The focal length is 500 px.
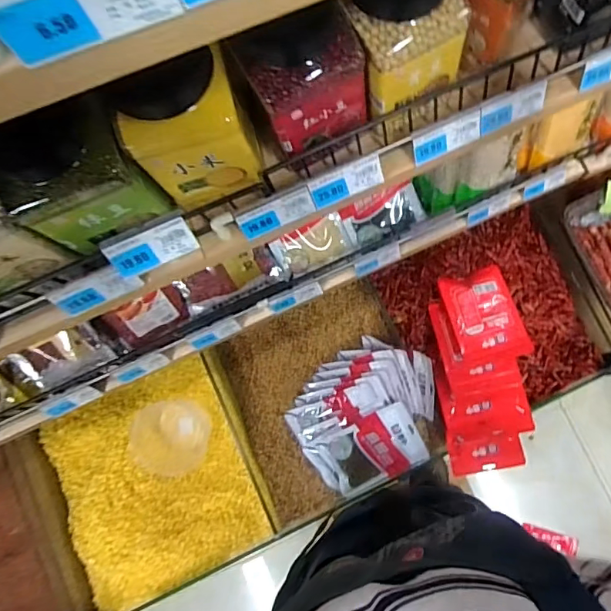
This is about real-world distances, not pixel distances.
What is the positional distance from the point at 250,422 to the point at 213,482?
140 mm

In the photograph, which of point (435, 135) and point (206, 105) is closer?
point (206, 105)

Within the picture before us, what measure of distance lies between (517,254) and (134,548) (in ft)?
3.24

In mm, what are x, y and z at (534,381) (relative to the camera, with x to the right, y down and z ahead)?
(491, 160, 989)

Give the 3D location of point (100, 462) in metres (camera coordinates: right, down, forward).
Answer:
(-0.411, 0.326, 1.122)

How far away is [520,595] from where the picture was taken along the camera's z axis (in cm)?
24.9

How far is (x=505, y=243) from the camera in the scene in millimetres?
1049

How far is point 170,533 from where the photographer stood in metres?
1.04

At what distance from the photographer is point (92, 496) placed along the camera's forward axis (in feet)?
3.56

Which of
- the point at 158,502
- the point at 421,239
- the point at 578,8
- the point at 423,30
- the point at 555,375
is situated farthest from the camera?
the point at 158,502

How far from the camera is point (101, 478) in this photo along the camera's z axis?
1094 millimetres

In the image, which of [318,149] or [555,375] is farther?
[555,375]

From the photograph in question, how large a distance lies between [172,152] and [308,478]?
0.79 metres

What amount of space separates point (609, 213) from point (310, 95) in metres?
0.85

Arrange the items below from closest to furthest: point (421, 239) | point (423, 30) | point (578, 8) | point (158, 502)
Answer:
point (423, 30), point (578, 8), point (421, 239), point (158, 502)

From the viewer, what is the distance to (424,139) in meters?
0.52

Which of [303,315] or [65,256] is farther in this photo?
[303,315]

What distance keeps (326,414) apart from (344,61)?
0.76m

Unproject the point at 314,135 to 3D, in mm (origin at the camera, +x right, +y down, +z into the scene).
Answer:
(14, -174, 514)

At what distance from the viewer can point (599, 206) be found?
99.2 centimetres

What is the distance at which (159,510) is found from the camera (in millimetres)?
1085

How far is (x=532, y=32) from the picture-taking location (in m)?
0.54

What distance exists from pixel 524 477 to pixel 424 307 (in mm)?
1114
